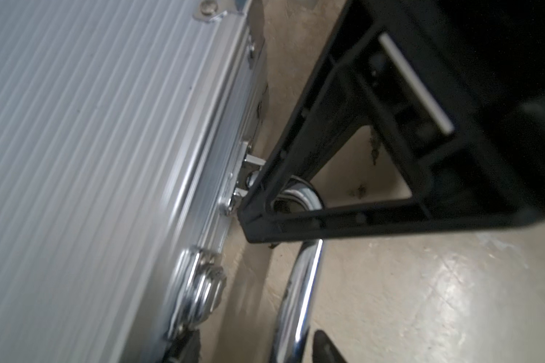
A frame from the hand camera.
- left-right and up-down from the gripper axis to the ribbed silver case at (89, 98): left: 55 mm, up: 80 mm
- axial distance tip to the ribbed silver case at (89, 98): 23 mm
